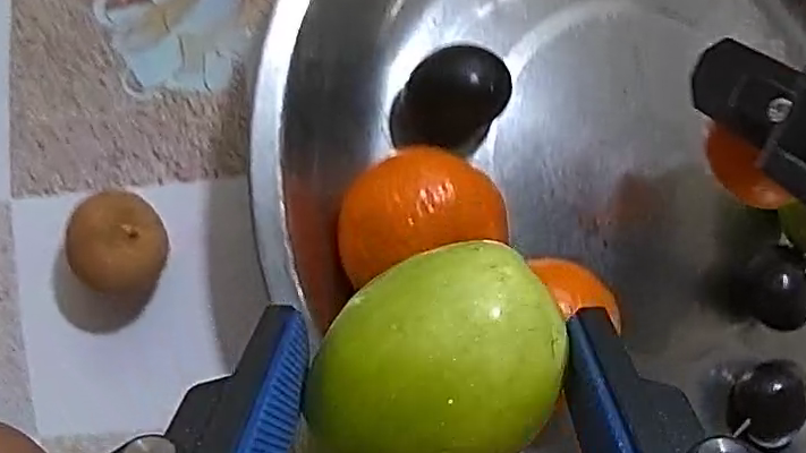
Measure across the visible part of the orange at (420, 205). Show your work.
Actual size ≈ 3.7 cm
Opposite edges: (338, 230), (493, 184)
Apparent size = √((493 - 338)² + (230 - 184)²) = 162 px
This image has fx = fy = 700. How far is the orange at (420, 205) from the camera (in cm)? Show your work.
Depth = focal length · actual size / apparent size = 700 · 3.7 / 162 = 16.0 cm
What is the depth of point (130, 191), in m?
0.156
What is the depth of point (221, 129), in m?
0.176
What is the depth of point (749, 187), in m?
0.155
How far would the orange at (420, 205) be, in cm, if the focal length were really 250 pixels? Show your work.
Depth = focal length · actual size / apparent size = 250 · 3.7 / 162 = 5.7 cm
